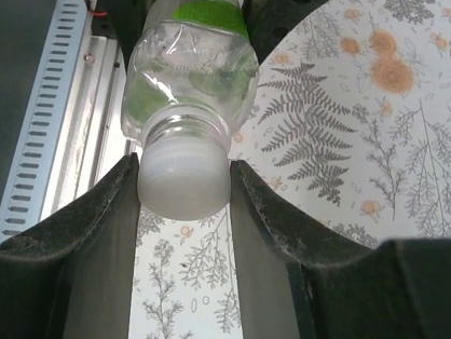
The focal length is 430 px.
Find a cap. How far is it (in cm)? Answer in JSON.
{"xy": [185, 170], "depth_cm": 13.6}
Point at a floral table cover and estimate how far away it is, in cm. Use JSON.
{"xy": [391, 123], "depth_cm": 44.2}
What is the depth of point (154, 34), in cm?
17.5
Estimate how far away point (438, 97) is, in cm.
45.5
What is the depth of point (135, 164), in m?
0.139
